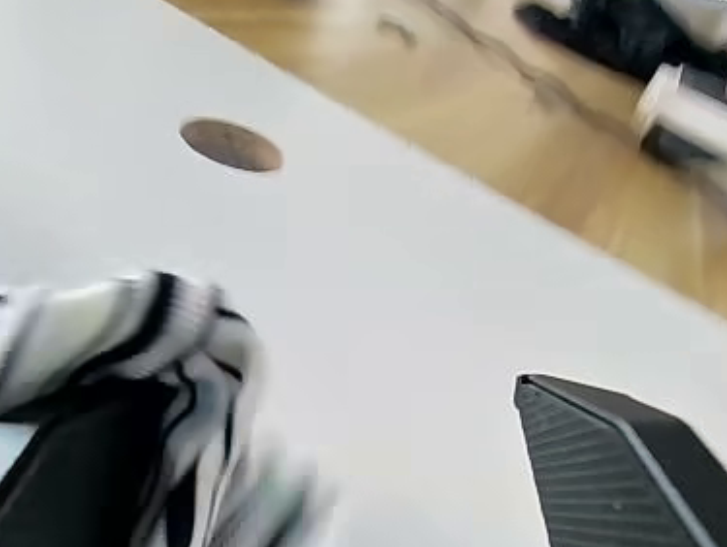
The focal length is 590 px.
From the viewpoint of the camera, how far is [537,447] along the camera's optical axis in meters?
0.09

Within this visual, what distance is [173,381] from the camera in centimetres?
8.4

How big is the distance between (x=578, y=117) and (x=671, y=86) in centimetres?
9.3

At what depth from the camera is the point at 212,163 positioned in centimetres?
26.6

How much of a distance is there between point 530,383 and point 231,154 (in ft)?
0.71

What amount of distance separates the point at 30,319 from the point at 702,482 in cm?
8.0

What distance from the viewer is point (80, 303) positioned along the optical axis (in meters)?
0.07

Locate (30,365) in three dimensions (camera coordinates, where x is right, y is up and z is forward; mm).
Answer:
(-42, -11, 71)

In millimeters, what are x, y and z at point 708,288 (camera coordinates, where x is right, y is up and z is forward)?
(208, -10, 366)

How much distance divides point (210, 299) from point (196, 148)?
0.20 metres

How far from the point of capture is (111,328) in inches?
2.98

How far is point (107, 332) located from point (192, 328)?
0.01 meters

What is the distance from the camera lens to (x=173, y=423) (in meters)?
0.09

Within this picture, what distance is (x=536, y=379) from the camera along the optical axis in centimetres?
9.3

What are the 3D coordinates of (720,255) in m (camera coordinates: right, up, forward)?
(0.247, 0.011, 0.424)

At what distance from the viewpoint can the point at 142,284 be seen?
79mm

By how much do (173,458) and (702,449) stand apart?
7.1 centimetres

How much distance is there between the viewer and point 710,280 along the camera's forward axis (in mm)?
377
